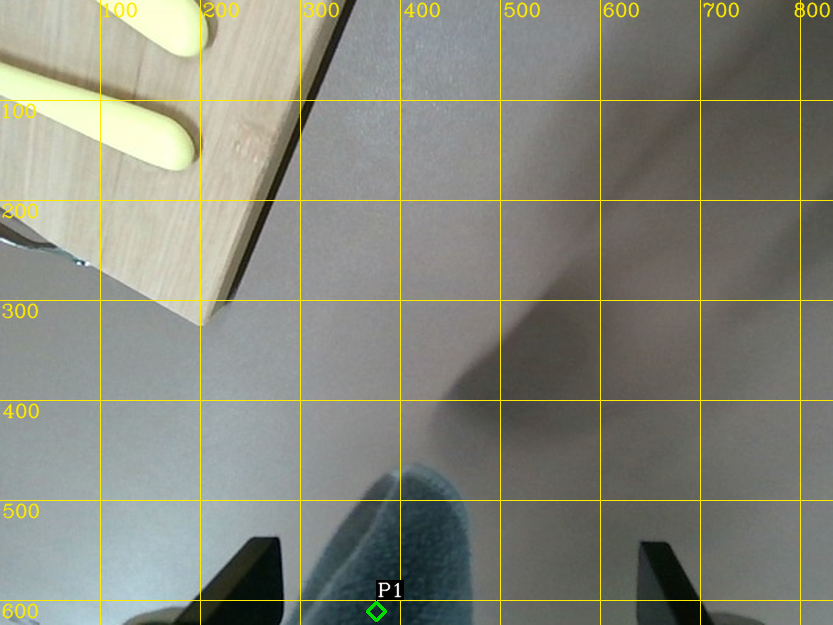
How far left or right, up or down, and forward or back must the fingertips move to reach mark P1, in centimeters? Left by 2.5 cm; down by 1.9 cm; forward by 0.3 cm.
